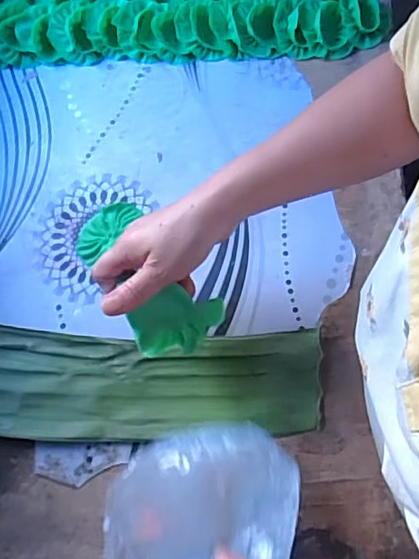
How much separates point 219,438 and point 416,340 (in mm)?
244

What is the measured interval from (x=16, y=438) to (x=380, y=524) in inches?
12.67

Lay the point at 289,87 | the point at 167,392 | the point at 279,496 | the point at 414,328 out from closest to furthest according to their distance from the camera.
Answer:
the point at 414,328
the point at 279,496
the point at 167,392
the point at 289,87

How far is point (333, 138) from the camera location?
391 mm

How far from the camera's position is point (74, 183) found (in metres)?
0.59

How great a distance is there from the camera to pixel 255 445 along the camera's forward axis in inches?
19.14

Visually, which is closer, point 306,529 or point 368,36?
point 306,529

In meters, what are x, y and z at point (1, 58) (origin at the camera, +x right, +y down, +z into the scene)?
(-0.236, -0.258, 0.633)

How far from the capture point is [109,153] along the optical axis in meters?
0.59

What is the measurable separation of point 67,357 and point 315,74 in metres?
0.39

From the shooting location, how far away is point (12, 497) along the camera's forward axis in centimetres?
52.7

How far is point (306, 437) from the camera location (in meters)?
0.50

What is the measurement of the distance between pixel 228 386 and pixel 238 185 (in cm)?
20.8

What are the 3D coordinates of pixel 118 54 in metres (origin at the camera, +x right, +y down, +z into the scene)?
(-0.103, -0.262, 0.616)

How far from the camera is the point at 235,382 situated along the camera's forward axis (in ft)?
1.70

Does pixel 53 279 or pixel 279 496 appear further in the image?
pixel 53 279

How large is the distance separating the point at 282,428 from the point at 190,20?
43.8cm

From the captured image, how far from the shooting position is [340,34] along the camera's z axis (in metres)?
0.57

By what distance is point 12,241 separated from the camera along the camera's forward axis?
58.5cm

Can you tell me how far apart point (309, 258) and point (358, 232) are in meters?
0.06

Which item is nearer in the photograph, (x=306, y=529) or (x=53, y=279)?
(x=306, y=529)

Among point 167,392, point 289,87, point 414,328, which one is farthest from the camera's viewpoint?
point 289,87

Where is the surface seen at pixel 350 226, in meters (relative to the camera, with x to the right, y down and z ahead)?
(0.144, -0.055, 0.536)
